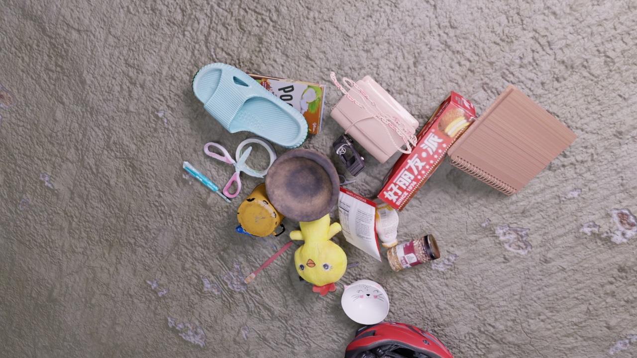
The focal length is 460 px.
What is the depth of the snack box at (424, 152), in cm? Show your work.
Edges: (467, 100), (385, 202)
Real size: about 25.9 cm
Size in pixels = sqrt((467 - 385)^2 + (202 - 100)^2) = 131 px
Depth = focal length * real size / size in pixels = 460 * 25.9 / 131 = 90.9 cm
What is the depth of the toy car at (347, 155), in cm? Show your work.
Edges: (338, 137), (360, 172)
Real size: about 8.8 cm
Size in pixels = sqrt((360 - 338)^2 + (172 - 137)^2) = 41 px
Depth = focal length * real size / size in pixels = 460 * 8.8 / 41 = 98.7 cm
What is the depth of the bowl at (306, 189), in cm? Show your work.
Edges: (265, 183), (339, 183)
Real size: about 16.3 cm
Size in pixels = 339 - 265 = 74 px
Depth = focal length * real size / size in pixels = 460 * 16.3 / 74 = 101.3 cm
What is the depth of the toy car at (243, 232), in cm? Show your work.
Edges: (236, 226), (277, 250)
Real size: about 11.6 cm
Size in pixels = sqrt((277 - 236)^2 + (250 - 226)^2) = 48 px
Depth = focal length * real size / size in pixels = 460 * 11.6 / 48 = 111.2 cm
